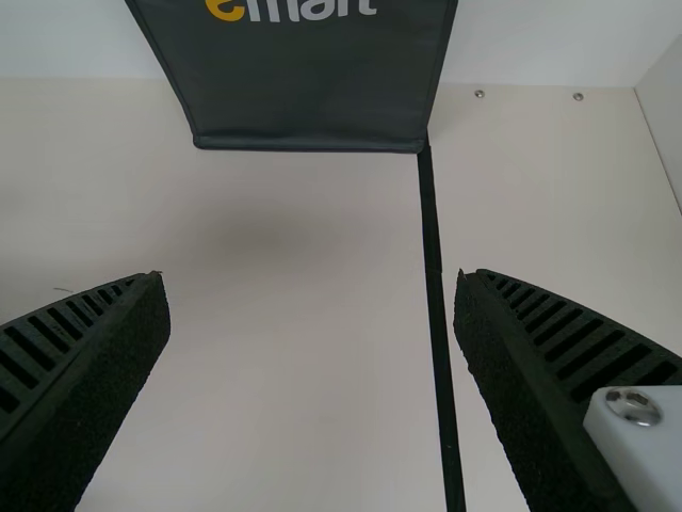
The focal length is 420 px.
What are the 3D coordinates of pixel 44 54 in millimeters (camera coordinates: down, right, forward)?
(-268, -398, 554)

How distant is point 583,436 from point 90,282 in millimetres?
507

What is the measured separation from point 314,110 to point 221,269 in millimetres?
211

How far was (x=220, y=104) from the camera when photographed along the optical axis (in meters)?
0.48

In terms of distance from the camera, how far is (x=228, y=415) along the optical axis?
0.40 m

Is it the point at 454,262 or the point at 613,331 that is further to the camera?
the point at 454,262

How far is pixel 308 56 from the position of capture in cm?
41.5

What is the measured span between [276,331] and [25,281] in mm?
288

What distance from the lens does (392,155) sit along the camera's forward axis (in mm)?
536

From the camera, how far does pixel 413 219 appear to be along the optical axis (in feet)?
1.63

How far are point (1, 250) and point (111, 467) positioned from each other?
11.18 inches

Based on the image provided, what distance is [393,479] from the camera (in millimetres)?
380

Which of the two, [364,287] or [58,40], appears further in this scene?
[58,40]

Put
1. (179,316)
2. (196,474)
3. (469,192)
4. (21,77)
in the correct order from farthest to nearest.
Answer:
(21,77) → (469,192) → (179,316) → (196,474)

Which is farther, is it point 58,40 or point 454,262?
point 58,40

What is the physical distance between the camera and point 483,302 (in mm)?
97

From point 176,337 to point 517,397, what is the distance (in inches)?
16.30

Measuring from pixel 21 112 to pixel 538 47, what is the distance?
2.272 feet

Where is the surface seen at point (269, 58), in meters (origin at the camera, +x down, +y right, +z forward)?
(-0.198, -0.073, 0.417)

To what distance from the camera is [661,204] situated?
1.667 ft

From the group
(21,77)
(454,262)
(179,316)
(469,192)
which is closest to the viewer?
(179,316)

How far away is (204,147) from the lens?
0.53m

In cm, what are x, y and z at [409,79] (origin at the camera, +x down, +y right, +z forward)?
(-18.7, 7.2, 44.4)
